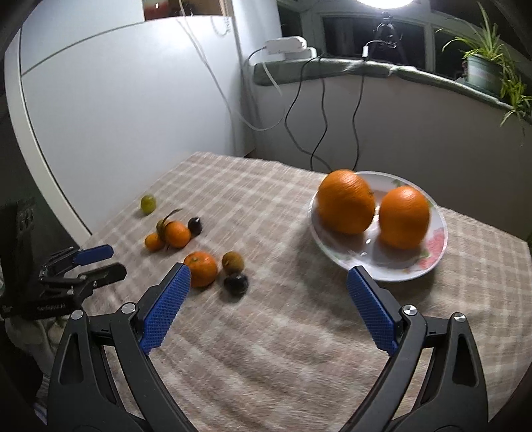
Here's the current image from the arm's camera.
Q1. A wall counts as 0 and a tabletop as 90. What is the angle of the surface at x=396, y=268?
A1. 53 deg

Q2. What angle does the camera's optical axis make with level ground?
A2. 42 deg

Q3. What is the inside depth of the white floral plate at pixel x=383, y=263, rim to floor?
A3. 29 millimeters

